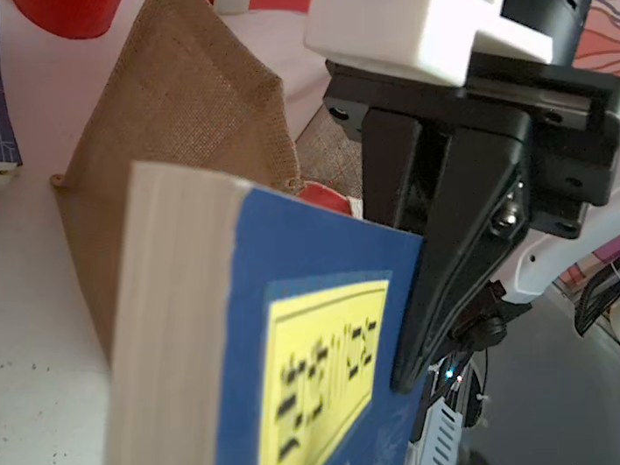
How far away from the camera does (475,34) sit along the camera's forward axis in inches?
5.80

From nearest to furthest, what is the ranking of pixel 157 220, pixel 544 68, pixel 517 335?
pixel 157 220 < pixel 544 68 < pixel 517 335

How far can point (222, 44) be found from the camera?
348 mm

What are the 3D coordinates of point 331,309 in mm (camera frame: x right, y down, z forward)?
(3, 11, 94)

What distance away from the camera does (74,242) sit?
0.477 metres

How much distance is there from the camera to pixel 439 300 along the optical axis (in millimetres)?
193

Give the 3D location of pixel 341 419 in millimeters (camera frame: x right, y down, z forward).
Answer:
(6, 31, 113)

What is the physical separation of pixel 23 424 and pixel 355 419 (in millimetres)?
350

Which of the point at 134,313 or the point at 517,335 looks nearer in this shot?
the point at 134,313

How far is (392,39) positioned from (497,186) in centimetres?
7.3

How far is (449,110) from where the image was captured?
0.196m

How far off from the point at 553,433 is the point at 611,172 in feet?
1.910

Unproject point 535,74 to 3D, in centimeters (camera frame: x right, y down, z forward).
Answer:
(7.4, -4.9, 18.9)

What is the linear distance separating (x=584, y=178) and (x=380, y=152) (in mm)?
73

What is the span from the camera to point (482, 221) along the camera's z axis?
18.9cm

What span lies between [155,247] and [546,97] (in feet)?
0.554

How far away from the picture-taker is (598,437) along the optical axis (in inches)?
29.76

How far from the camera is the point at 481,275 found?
8.48 inches

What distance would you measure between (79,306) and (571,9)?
39.2 cm

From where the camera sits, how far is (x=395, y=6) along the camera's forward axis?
0.423 feet

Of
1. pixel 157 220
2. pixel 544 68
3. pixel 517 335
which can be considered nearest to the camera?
pixel 157 220

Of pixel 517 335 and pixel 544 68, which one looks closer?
pixel 544 68

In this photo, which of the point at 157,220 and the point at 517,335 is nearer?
the point at 157,220
